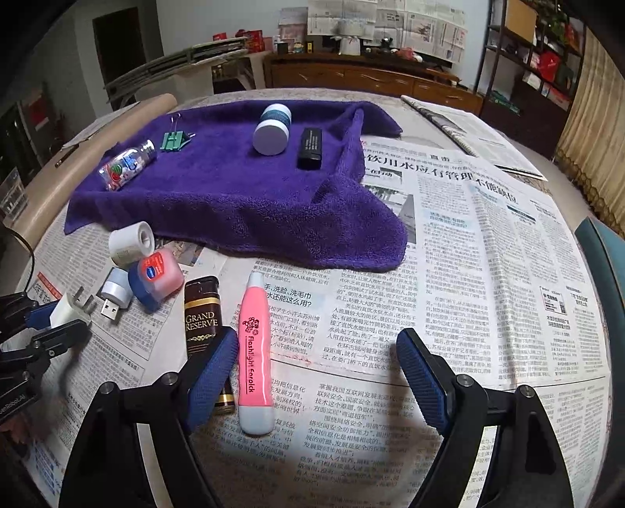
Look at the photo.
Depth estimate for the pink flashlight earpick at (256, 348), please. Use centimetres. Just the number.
11.0
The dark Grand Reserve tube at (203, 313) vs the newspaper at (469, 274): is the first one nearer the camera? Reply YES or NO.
YES
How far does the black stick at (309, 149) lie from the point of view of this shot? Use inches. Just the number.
8.3
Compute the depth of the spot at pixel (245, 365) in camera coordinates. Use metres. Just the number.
0.105
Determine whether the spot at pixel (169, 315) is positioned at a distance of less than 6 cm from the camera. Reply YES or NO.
NO
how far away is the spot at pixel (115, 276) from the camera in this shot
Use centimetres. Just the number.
12.3
